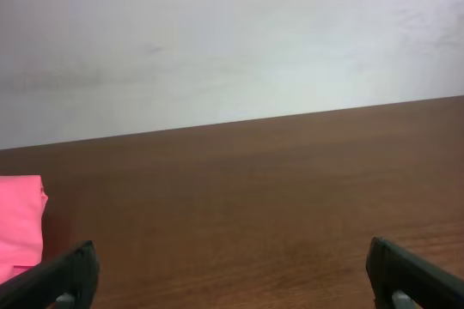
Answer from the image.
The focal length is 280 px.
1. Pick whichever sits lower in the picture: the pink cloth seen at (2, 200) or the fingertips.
the fingertips
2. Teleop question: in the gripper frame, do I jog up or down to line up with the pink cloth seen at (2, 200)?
down
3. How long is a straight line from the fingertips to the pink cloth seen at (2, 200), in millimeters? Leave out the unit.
353
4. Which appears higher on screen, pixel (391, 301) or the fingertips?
the fingertips
